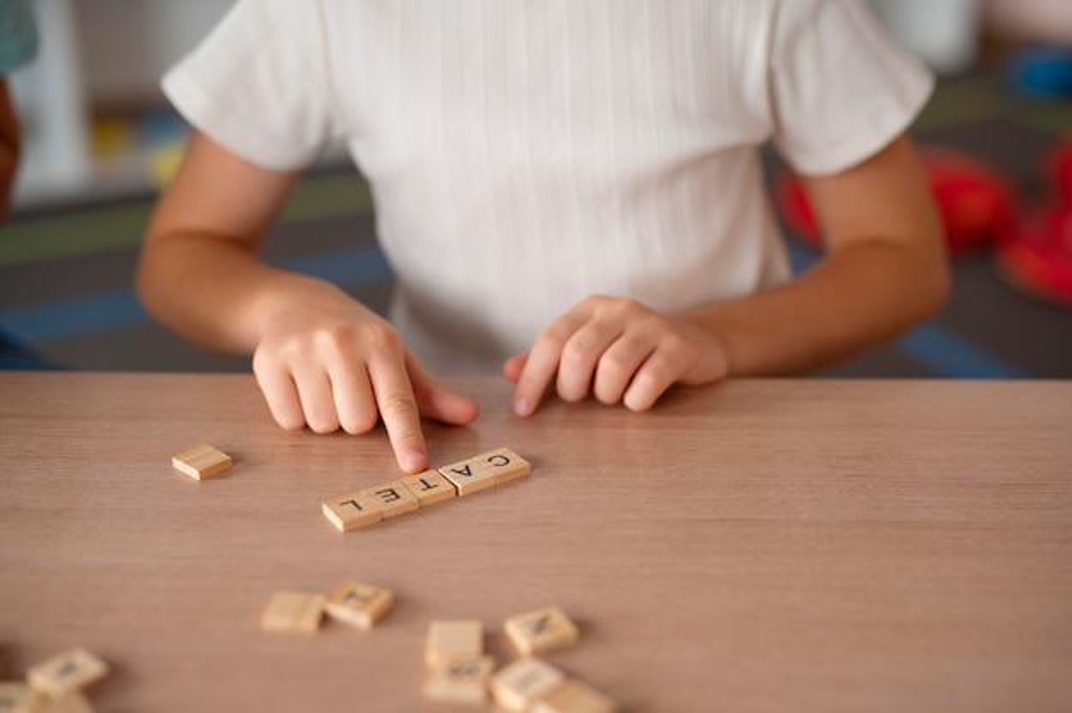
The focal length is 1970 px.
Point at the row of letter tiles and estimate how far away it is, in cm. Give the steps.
Position in the image: (425, 489)
Edge pixels: (326, 516), (524, 460)
Span in the image = sqrt((524 - 326)^2 + (516 - 460)^2) = 206 px
Physical span: about 9.2 cm
Distance from the camera = focal length * physical span / span in the image = 1970 * 9.2 / 206 = 88.0 cm
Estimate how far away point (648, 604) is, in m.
0.798
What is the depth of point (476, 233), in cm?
120.2
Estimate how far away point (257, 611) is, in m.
0.793
